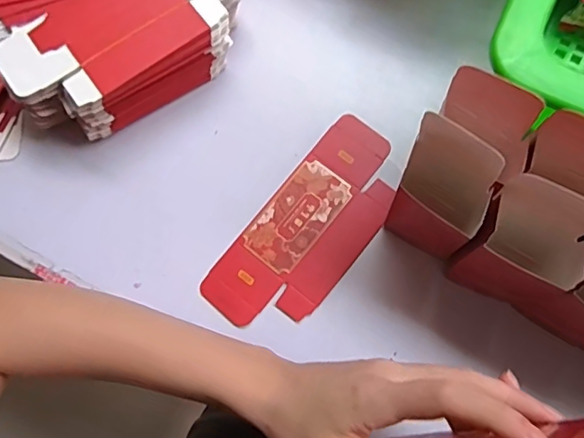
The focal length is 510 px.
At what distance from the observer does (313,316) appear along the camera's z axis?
14.35 inches

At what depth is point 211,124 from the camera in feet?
1.33

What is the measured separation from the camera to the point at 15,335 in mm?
294

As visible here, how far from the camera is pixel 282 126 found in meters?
0.40

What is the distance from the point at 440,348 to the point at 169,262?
0.688ft

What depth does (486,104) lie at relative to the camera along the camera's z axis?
267 mm

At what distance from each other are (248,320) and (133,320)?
92 mm

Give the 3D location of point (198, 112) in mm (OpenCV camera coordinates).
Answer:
(-74, -84, 408)

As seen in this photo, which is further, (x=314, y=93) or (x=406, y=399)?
(x=314, y=93)

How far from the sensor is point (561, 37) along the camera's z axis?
39.7cm

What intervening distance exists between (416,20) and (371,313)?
24.3 cm

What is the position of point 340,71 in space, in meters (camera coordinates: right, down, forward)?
(0.040, -0.120, 0.414)

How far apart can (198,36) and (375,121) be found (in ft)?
0.48

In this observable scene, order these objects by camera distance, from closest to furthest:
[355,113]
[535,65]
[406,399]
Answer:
[406,399] < [535,65] < [355,113]

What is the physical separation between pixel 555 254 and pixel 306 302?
167mm

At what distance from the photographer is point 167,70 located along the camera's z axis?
14.45 inches

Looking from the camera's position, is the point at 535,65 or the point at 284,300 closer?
the point at 535,65

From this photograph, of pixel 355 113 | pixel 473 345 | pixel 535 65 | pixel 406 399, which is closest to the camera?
pixel 406 399

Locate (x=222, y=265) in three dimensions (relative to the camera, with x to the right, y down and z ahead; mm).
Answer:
(-51, 35, 379)

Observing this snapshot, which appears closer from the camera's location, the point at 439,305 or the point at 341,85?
the point at 439,305

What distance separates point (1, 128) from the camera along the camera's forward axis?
411 millimetres

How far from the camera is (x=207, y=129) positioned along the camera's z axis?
40.5cm

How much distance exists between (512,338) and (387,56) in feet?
0.78
